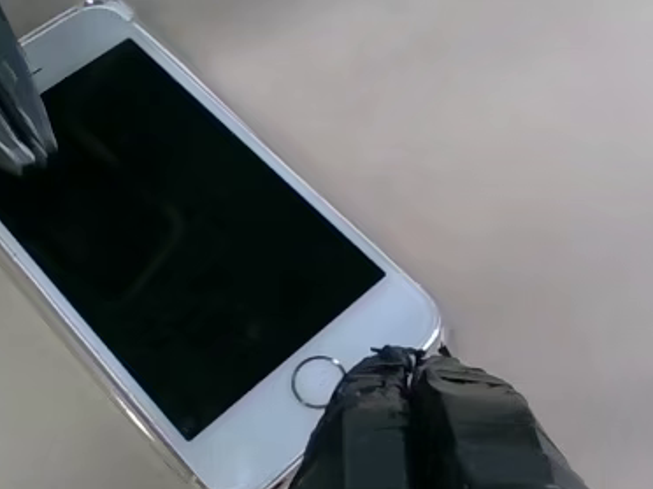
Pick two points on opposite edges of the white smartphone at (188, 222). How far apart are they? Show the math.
True size ≈ 5.8 cm
Endpoints: (63, 334), (270, 151)
Size in pixels = sqrt((270 - 63)^2 + (334 - 151)^2) = 276 px
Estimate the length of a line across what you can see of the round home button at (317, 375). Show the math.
True size ≈ 1.0 cm
Endpoints: (302, 404), (328, 356)
Size in pixels = sqrt((328 - 302)^2 + (404 - 356)^2) = 55 px
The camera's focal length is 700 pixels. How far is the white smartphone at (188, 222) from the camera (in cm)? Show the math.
Distance = focal length * true size / size in pixels = 700 * 5.8 / 276 = 14.7 cm
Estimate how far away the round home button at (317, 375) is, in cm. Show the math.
Distance = focal length * true size / size in pixels = 700 * 1.0 / 55 = 12.7 cm
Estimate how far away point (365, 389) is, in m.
0.081
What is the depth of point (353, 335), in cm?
13.5
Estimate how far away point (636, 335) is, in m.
0.140
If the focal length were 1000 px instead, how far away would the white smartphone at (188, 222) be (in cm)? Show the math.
Distance = focal length * true size / size in pixels = 1000 * 5.8 / 276 = 21.0 cm
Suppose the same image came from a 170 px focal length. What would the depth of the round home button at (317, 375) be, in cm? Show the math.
Distance = focal length * true size / size in pixels = 170 * 1.0 / 55 = 3.1 cm
